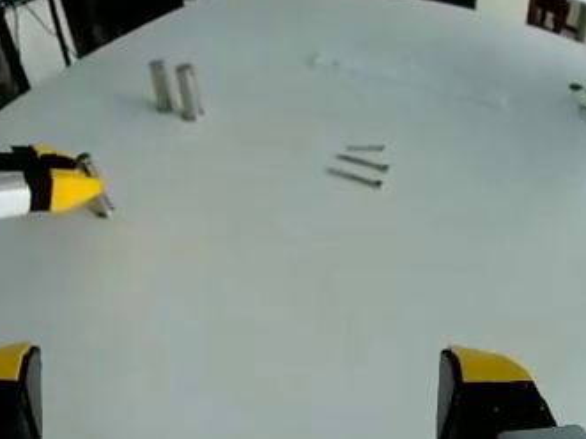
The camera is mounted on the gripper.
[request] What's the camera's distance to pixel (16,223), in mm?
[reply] approximately 293 mm
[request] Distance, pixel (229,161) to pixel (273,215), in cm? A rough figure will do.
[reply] approximately 8 cm
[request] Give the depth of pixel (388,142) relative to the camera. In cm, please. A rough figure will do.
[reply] approximately 38 cm
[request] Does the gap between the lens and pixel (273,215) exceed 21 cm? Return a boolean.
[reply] true
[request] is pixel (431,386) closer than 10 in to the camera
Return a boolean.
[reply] true
